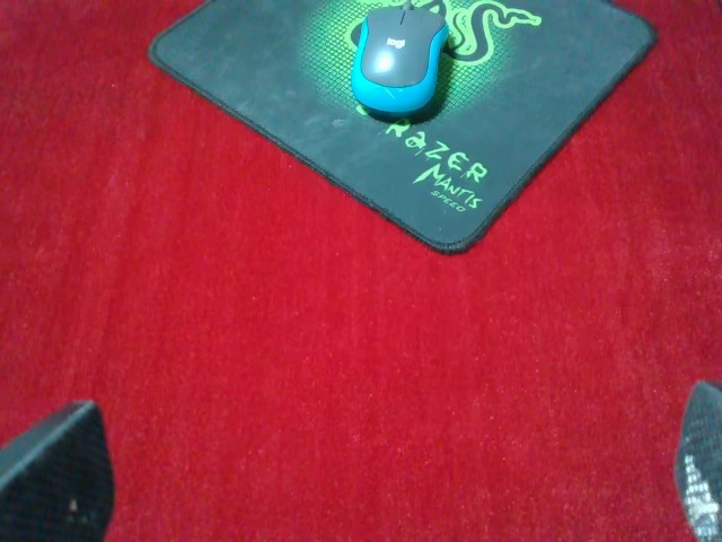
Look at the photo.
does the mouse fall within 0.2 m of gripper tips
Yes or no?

no

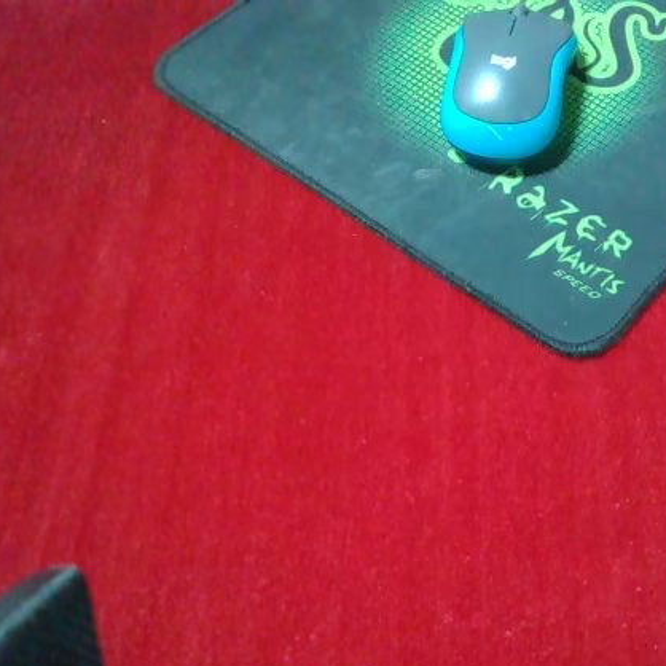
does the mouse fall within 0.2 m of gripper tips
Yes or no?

no

